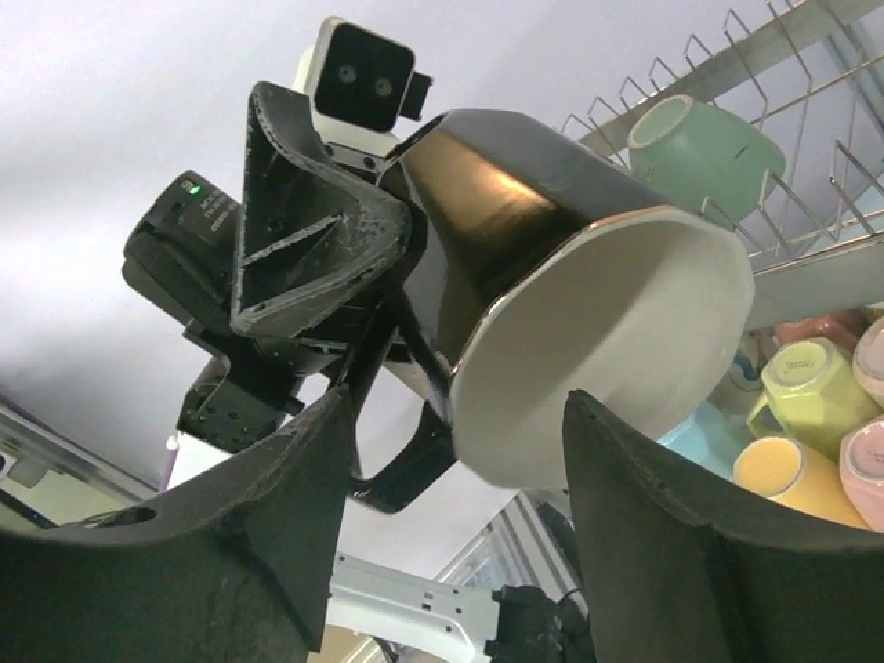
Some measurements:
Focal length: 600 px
Dragging the green cup to the left in the image: away from the centre or toward the centre?
(A) toward the centre
(B) away from the centre
-> A
Suppose a robot drags the green cup a little to the right. Relative to the image, is that toward the centre or away from the centre?
(A) toward the centre
(B) away from the centre
-> B
